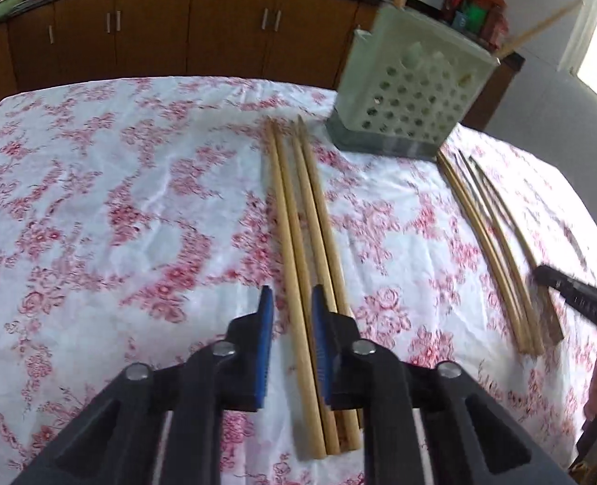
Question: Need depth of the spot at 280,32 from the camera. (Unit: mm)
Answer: From the viewpoint of this photo, the spot at 280,32 is 1050 mm away.

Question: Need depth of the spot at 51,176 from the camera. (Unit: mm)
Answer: From the viewpoint of this photo, the spot at 51,176 is 162 mm away.

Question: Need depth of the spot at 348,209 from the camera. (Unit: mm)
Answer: From the viewpoint of this photo, the spot at 348,209 is 212 mm away.

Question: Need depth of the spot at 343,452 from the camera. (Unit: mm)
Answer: From the viewpoint of this photo, the spot at 343,452 is 112 mm away.

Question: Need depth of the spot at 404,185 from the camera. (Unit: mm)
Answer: From the viewpoint of this photo, the spot at 404,185 is 249 mm away.

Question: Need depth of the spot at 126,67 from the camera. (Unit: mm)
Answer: From the viewpoint of this photo, the spot at 126,67 is 1024 mm away.

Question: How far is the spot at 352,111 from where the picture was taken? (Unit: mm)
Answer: In camera coordinates, the spot at 352,111 has a depth of 230 mm.

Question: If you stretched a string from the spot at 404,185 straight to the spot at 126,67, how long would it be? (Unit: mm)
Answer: The Euclidean distance from the spot at 404,185 to the spot at 126,67 measures 1480 mm.

